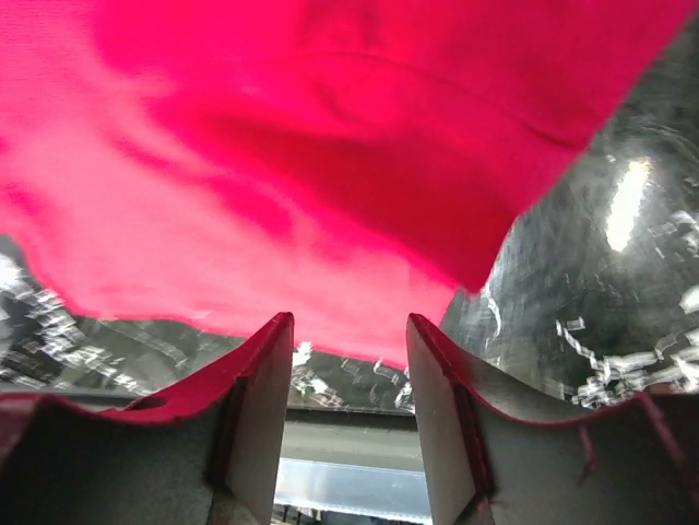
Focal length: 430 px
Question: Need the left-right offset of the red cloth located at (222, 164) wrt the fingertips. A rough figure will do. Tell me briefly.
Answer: 4 centimetres to the left.

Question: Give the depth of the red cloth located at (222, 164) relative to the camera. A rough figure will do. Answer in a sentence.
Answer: It's 13 centimetres away.

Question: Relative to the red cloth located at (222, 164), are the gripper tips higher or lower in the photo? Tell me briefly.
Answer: The gripper tips are lower in the photo.

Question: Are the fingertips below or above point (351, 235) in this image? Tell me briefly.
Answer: The fingertips appear below point (351, 235) in the image.

